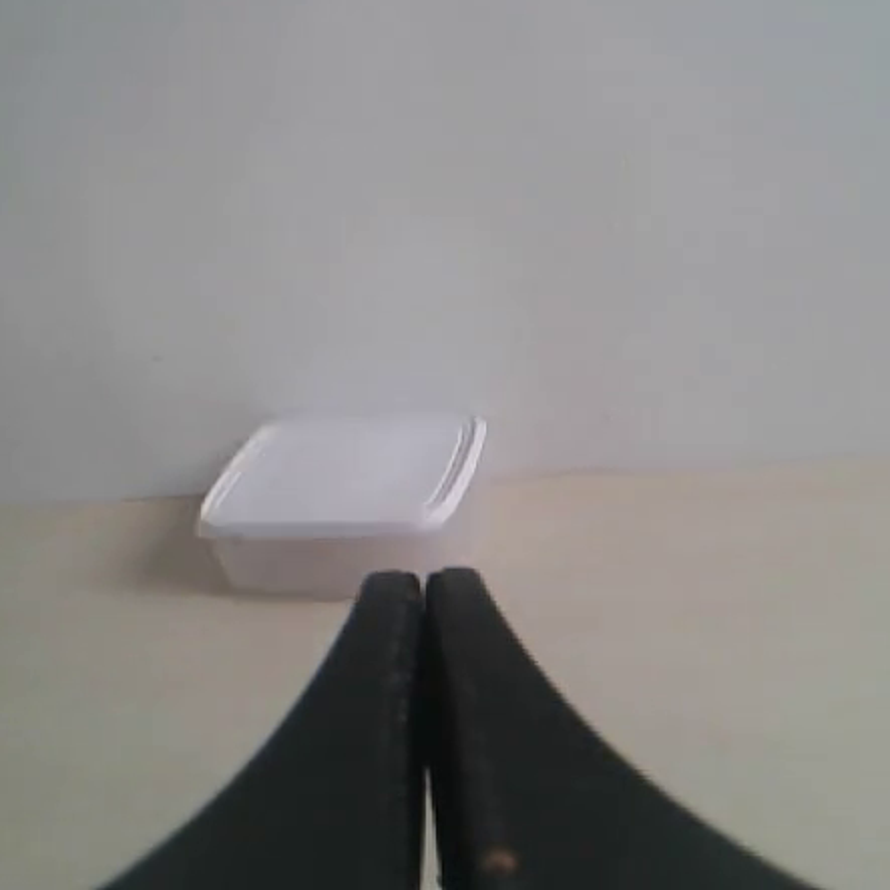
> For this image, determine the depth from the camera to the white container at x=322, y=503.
651 millimetres.
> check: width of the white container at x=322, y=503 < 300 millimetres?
Yes.
